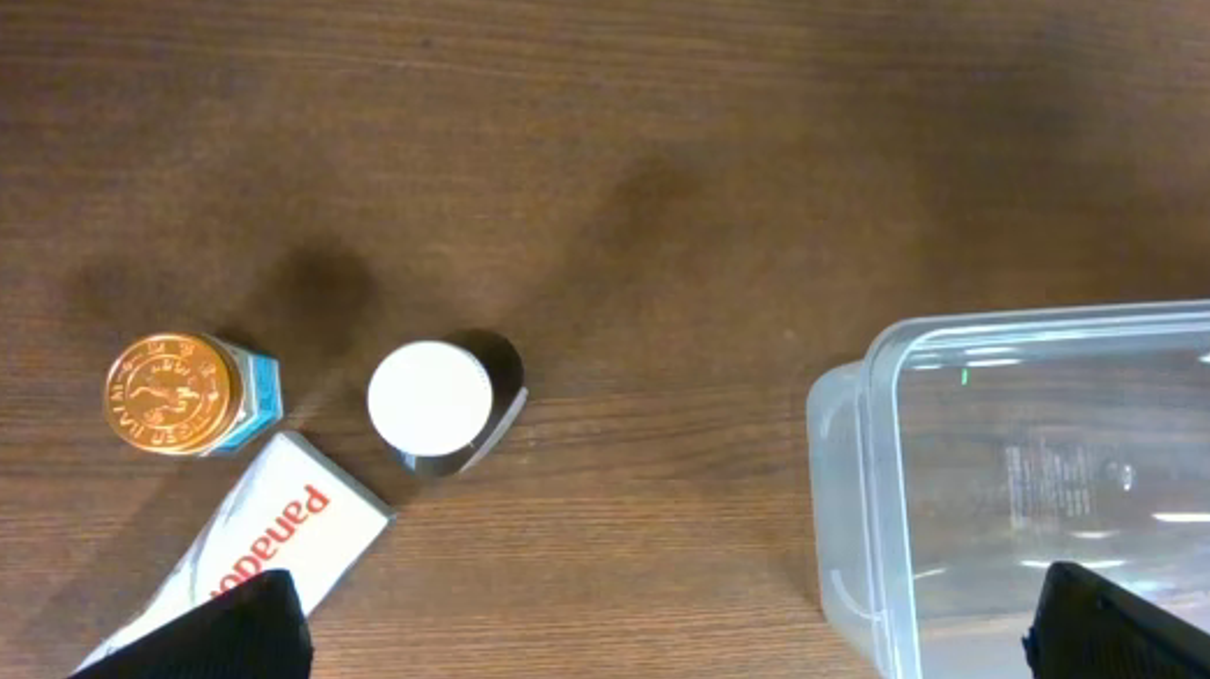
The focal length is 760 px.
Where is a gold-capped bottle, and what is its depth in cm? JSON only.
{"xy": [172, 395], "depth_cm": 23.8}
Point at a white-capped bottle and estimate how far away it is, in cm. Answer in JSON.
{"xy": [429, 397], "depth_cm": 19.4}
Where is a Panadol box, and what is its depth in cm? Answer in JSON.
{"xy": [258, 538], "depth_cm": 25.7}
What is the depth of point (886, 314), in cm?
33.4
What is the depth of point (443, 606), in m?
0.292
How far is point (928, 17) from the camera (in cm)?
35.4
